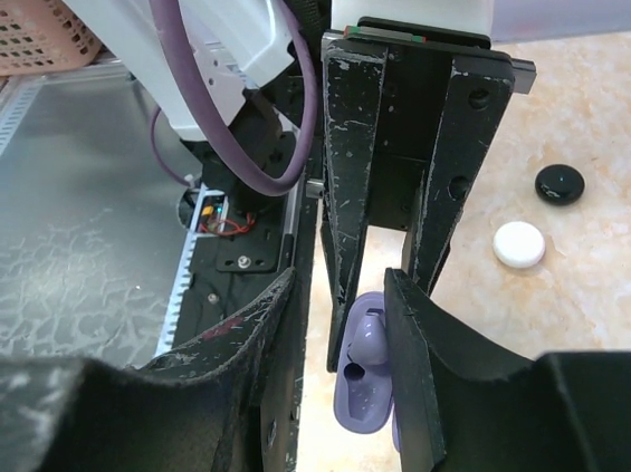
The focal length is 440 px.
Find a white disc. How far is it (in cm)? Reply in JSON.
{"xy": [519, 242], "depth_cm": 42.9}
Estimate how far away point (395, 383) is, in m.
0.12
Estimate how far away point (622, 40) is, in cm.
57.9
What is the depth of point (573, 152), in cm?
49.9
